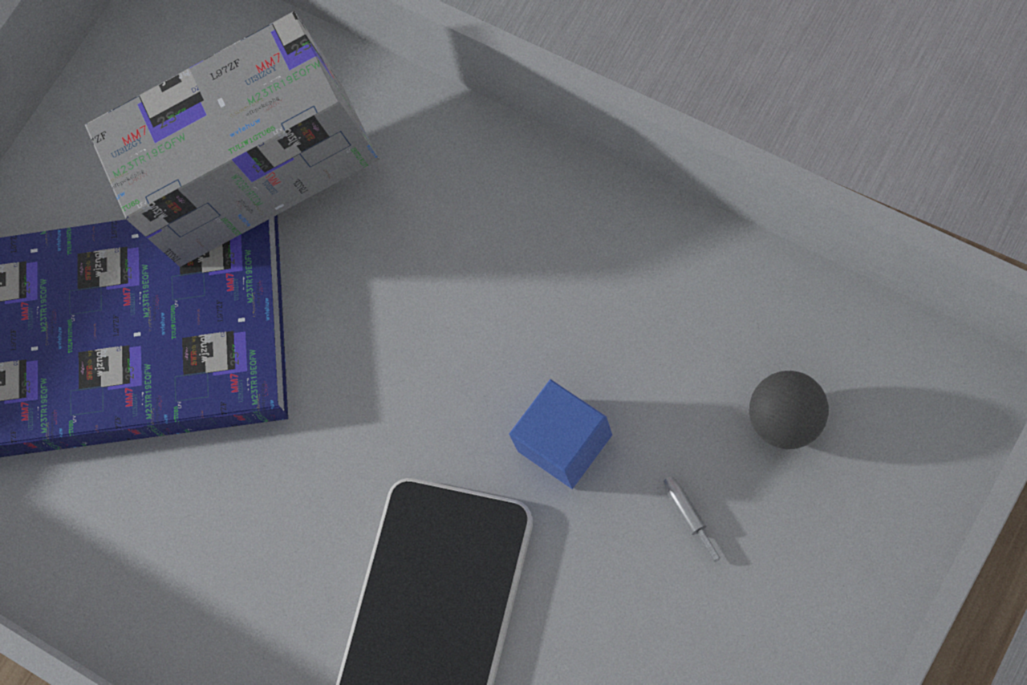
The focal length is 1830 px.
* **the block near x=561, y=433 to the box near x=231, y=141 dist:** 22 centimeters
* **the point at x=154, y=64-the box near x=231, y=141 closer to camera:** the box near x=231, y=141
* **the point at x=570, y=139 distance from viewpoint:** 101 centimeters
